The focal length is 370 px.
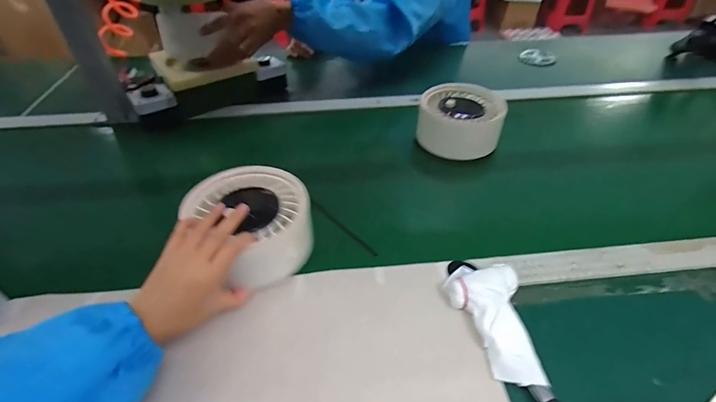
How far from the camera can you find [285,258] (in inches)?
16.39

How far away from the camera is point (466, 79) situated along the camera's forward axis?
1057mm

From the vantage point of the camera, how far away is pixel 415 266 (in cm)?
45.6

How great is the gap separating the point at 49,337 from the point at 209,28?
1.906 feet

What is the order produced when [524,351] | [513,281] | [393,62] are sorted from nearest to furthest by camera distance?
[524,351], [513,281], [393,62]

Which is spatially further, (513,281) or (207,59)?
(207,59)

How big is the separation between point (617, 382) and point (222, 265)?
39.4cm

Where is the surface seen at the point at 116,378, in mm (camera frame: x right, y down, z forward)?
(-194, 142, 299)

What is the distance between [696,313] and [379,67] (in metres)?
0.843

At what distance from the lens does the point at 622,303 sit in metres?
0.419

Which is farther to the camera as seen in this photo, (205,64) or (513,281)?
(205,64)

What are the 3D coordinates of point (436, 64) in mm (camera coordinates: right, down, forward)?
(225, -390, 1067)

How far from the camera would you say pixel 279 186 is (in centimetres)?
45.9

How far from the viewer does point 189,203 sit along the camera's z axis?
429 millimetres

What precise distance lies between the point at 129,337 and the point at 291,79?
802 millimetres

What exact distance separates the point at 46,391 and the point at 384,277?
31.4cm

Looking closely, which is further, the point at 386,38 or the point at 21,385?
the point at 386,38

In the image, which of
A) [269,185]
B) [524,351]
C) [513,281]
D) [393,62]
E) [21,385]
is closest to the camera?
[21,385]

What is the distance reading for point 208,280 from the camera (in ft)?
1.169

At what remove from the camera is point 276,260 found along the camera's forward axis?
0.407m

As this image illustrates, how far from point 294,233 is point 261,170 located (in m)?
0.101

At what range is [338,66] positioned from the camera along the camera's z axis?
102.3 centimetres

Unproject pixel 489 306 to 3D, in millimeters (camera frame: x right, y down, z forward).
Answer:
(133, 107, 377)
